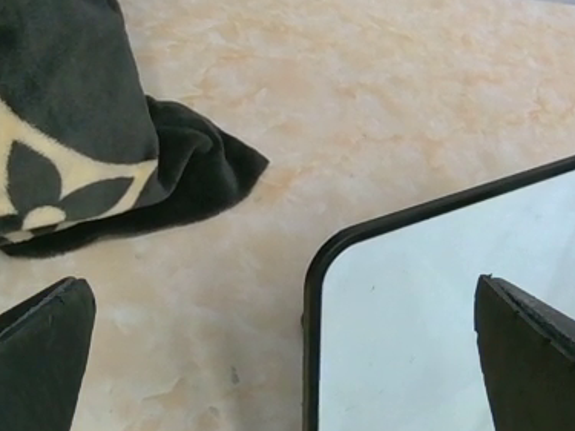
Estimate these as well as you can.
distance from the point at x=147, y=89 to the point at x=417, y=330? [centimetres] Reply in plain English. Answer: The vector from the point at x=147, y=89 to the point at x=417, y=330 has a length of 30 centimetres.
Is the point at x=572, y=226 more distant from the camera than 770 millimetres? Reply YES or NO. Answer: NO
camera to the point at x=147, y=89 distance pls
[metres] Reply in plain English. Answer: The camera sees the point at x=147, y=89 at a depth of 0.50 metres.
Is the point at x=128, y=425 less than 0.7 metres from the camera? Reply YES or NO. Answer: YES
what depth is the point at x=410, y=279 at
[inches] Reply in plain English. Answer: From where the picture was taken, the point at x=410, y=279 is about 11 inches away.
